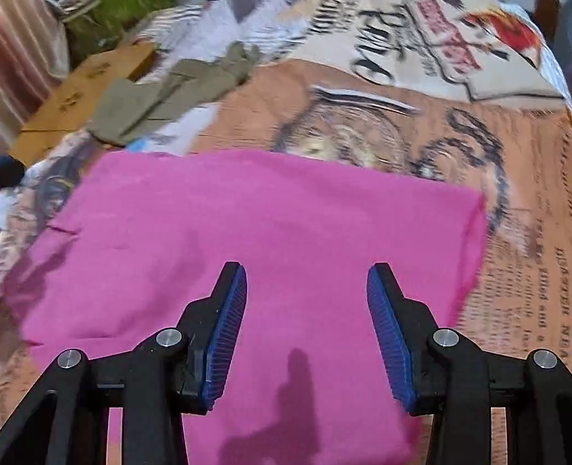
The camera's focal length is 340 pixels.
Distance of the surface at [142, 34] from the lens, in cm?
92.9 centimeters
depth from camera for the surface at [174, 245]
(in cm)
24.2 centimeters
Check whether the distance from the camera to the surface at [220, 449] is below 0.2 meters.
yes
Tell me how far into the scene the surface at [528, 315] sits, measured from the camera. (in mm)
197 millimeters
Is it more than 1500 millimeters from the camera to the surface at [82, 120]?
no
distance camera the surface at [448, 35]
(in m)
0.391 meters
